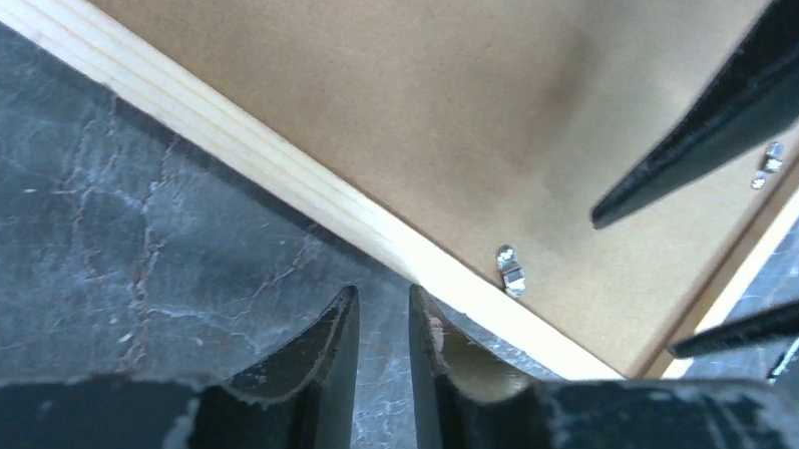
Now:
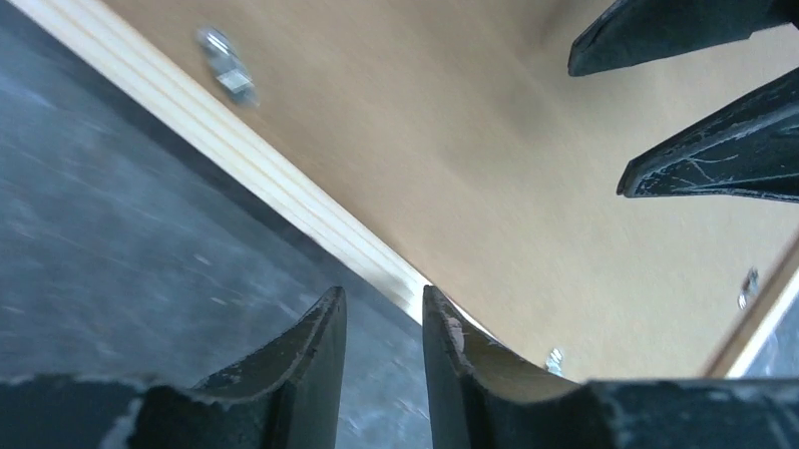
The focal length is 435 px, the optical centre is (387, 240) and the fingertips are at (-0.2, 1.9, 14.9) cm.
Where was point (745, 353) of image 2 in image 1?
[760, 245]
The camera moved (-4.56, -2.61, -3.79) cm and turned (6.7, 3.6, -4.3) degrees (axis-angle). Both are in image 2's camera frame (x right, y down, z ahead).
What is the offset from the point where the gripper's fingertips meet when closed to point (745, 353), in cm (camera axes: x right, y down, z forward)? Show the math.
Match in image 1: (760, 245)
Lens distortion: small
Without the rotation = (760, 245) rotated by (-6.7, -3.6, 4.3) degrees = (716, 321)
Shift in y = 321 - 353 = -32 px
Pixels from centre = 321 - 240 = 81 px
Depth = (focal length · move down - pixels from centre · move ahead) / shift = (435 · (-2.61) - 81 · (-3.79)) / (-32) = (-1135.35 - (-306.99)) / (-32) = -828.36 / (-32) = 25.9 cm
Right of the camera ≈ 21.6 cm
Down from the camera ≈ 6.8 cm
Offset = (right, down, depth) - fingertips = (21.6, 6.8, 25.9) - (-0.2, 1.9, 14.9) = (21.8, 4.9, 11.0) cm
Between the fingers? no
